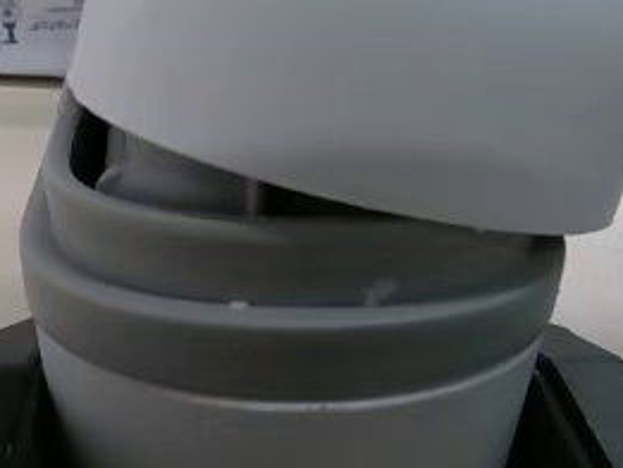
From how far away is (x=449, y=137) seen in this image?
0.201ft

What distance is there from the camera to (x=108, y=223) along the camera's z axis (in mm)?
64

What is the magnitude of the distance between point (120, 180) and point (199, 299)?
0.034 ft

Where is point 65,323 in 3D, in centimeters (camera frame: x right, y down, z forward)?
(-1.8, 0.7, 6.7)

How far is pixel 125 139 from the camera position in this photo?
65mm

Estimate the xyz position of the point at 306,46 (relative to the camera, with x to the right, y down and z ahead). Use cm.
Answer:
(0.0, -1.2, 5.9)

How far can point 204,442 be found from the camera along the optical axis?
0.07 metres

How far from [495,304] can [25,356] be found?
0.128ft

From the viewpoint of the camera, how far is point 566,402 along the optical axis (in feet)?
0.25

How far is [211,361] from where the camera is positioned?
0.06 meters

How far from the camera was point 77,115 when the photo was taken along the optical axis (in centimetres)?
6.9

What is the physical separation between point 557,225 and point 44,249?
0.120ft

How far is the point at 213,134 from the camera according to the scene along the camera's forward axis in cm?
6.1

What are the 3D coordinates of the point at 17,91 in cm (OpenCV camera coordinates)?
(-10.9, -5.3, 34.1)

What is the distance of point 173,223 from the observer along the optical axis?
0.06 metres

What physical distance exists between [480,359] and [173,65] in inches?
1.16
